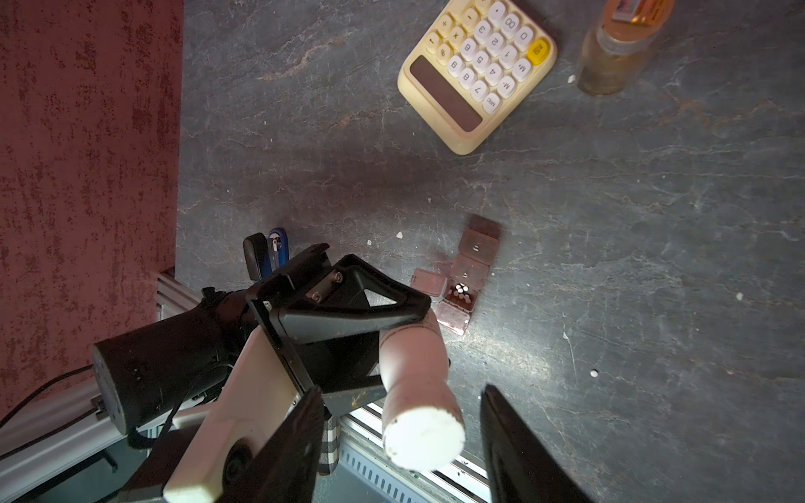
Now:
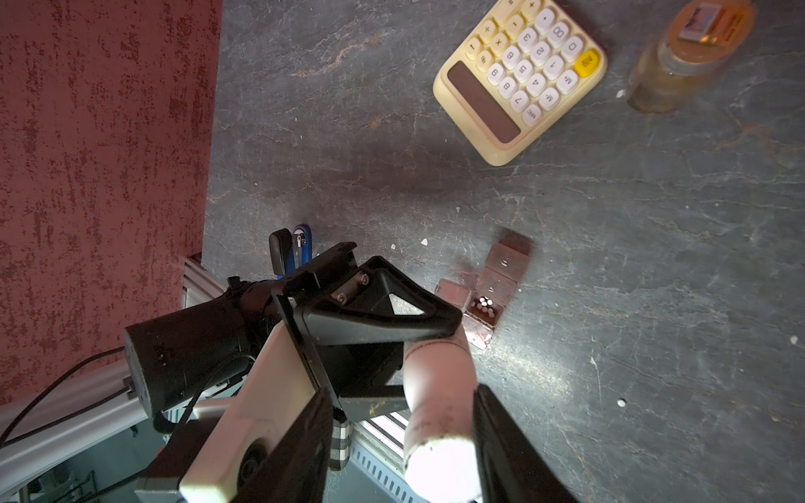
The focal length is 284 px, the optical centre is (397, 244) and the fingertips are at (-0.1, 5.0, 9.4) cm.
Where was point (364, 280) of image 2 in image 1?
[338, 278]
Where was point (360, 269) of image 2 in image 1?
[333, 268]
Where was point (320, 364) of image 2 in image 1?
[299, 363]
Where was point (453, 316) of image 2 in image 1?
[422, 302]
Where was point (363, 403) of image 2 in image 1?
[345, 395]
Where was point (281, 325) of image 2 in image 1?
[258, 330]
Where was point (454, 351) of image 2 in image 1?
[425, 333]
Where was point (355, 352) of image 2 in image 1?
[334, 349]
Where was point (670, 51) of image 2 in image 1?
[606, 33]
